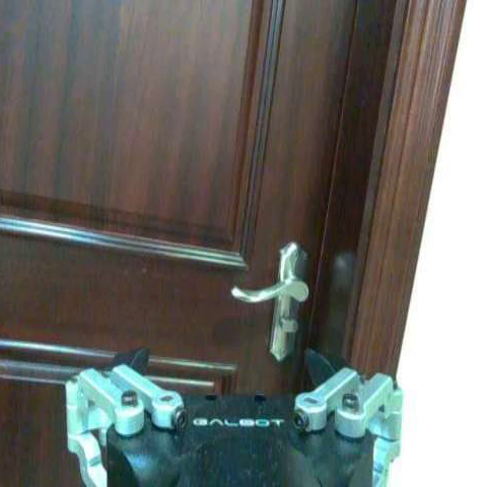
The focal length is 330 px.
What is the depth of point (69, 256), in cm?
47.9
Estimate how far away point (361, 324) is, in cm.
43.4
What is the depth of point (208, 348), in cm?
52.4
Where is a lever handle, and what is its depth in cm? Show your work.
Position in the image: (293, 288)
Edge pixels: (231, 292), (307, 290)
Apparent span = √((307 − 231)² + (292 − 290)²) = 76 px
Real span ≈ 11.4 cm
Distance from the camera = focal length × real span ÷ apparent span = 330 × 11.4 ÷ 76 = 49.5 cm
